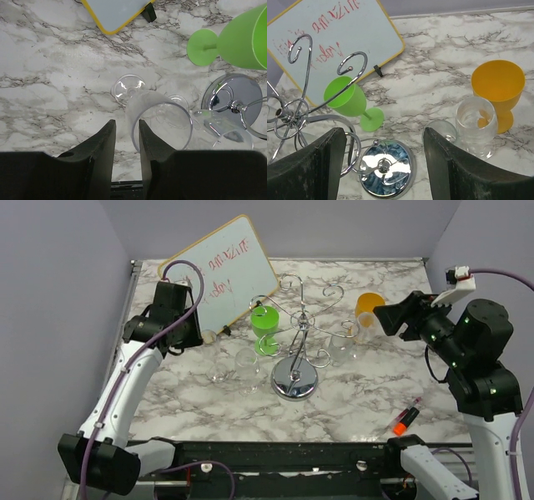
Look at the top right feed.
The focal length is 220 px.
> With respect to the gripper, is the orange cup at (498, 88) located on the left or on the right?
To line up with the orange cup at (498, 88), the gripper must shift right.
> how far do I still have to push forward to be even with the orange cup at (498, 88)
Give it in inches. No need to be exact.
Measured along the approach axis, the fingertips are short of the orange cup at (498, 88) by 8 in.
